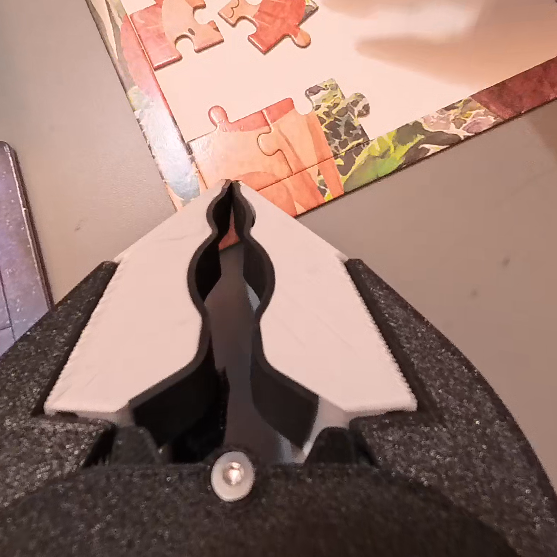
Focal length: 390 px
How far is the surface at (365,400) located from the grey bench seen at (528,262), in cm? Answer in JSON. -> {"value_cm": 12}
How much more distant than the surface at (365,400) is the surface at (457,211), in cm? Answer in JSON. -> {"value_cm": 9}
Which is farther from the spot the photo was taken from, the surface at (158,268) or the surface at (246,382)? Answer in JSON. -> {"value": "surface at (246,382)"}
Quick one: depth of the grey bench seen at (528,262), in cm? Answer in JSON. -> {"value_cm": 16}
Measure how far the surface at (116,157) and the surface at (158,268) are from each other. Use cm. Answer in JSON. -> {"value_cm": 9}
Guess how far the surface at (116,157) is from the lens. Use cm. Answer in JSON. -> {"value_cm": 15}
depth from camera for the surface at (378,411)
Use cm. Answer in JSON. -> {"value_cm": 7}
